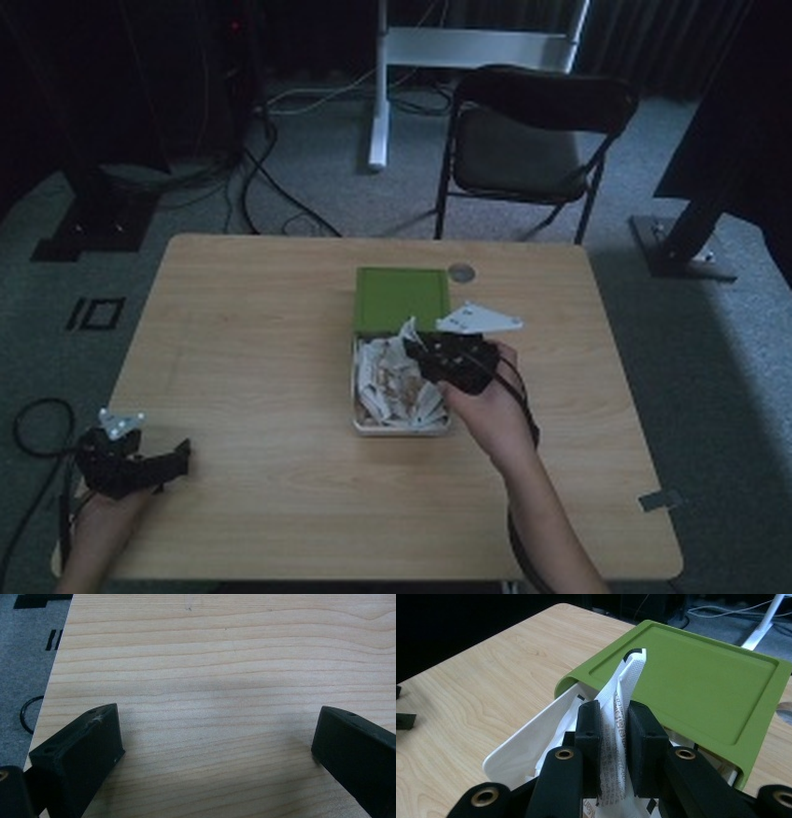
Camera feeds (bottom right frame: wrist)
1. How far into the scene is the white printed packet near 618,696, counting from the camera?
9.7 centimeters
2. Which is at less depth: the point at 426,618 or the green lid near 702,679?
the green lid near 702,679
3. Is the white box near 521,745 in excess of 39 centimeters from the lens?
no
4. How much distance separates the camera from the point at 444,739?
30.7 centimeters
